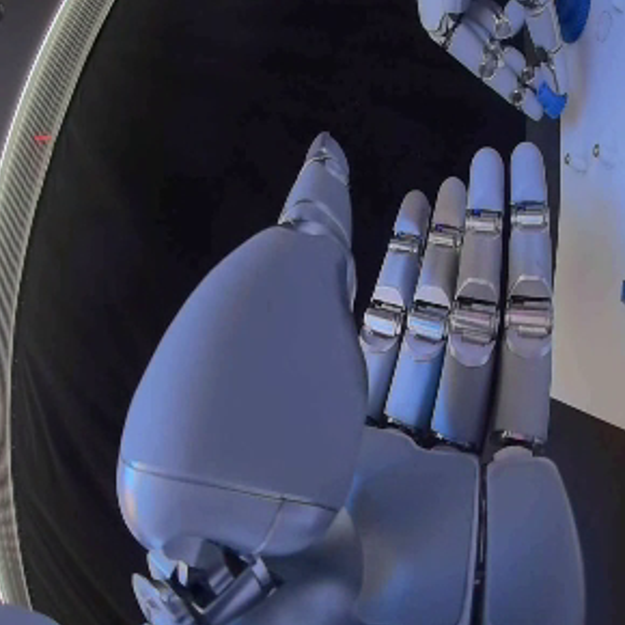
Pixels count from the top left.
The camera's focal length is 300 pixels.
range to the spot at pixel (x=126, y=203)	0.68 metres.
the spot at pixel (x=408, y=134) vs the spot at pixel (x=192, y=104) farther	The spot at pixel (x=192, y=104).
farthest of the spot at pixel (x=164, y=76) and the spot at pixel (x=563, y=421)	The spot at pixel (x=164, y=76).
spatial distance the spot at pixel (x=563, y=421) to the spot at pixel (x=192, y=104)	0.86 metres.
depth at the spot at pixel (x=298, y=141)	0.59 metres.
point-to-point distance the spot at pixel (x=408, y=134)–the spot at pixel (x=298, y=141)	0.24 metres.
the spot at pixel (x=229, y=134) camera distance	0.62 metres.
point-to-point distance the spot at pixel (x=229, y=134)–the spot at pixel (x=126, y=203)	0.33 metres.
